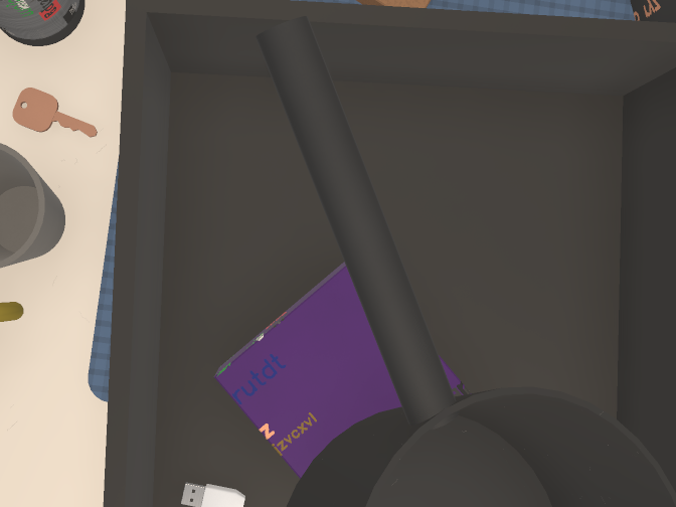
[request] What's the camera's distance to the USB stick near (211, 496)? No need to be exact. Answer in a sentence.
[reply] The USB stick near (211, 496) is at a depth of 52 centimetres.
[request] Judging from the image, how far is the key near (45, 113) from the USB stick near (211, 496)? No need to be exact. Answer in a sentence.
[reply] The 3D distance between the key near (45, 113) and the USB stick near (211, 496) comes to 25 centimetres.
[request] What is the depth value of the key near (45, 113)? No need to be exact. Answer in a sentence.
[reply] The depth at the key near (45, 113) is 54 centimetres.
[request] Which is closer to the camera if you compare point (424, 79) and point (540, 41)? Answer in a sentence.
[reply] Of point (424, 79) and point (540, 41), the shallower in depth is point (540, 41).
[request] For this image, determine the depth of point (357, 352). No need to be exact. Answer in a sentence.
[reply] As far as I can tell, point (357, 352) is 48 centimetres from the camera.
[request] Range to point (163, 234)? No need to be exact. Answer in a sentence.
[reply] Point (163, 234) is at a depth of 53 centimetres.
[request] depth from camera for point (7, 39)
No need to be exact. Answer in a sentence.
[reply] Point (7, 39) sits 54 centimetres from the camera.
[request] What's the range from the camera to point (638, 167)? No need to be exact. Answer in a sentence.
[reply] As far as I can tell, point (638, 167) is 54 centimetres from the camera.
